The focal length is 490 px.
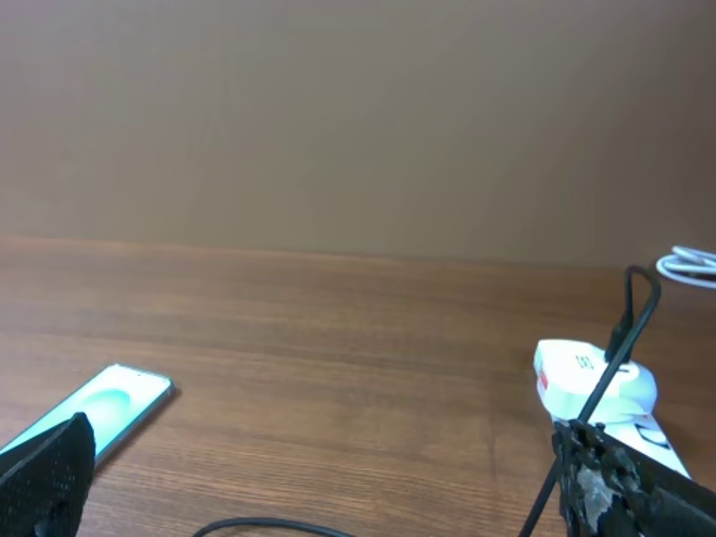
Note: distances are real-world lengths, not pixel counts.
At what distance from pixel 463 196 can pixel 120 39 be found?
450 mm

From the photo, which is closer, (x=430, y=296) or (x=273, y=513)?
(x=273, y=513)

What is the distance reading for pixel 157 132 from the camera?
1.953 feet

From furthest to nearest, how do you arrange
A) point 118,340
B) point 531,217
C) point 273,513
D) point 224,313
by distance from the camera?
point 531,217 → point 224,313 → point 118,340 → point 273,513

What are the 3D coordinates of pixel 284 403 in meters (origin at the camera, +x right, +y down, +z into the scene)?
(-0.058, 0.106, 0.378)

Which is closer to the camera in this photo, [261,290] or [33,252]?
[261,290]

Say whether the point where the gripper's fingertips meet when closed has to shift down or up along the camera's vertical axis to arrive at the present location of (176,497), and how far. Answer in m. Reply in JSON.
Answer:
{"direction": "down", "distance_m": 0.109}

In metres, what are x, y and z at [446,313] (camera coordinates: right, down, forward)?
(0.091, 0.047, 0.508)

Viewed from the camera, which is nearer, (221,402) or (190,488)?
(190,488)

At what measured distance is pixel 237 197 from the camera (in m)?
0.62

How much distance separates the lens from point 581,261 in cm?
62.3

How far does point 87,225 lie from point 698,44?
2.512ft

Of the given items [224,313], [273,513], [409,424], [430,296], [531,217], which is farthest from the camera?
[531,217]

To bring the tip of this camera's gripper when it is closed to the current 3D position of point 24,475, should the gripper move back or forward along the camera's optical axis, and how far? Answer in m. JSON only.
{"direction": "back", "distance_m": 0.025}

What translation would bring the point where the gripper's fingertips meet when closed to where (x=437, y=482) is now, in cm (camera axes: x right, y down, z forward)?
(5.7, 10.4, 22.0)

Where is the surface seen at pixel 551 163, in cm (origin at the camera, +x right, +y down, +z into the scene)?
(22.3, -12.2, 57.3)

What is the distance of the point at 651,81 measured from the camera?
0.53 metres

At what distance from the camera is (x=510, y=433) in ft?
1.18

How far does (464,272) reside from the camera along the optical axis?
1.964 ft

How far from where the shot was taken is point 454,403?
0.39 meters

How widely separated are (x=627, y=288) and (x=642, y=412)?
0.22 metres

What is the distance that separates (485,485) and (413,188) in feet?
1.21

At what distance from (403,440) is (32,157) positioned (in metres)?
0.61

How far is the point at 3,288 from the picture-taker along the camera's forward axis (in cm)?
53.2

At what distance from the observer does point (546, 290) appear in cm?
56.3

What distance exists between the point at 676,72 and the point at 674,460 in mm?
409

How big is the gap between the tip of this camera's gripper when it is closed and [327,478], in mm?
243
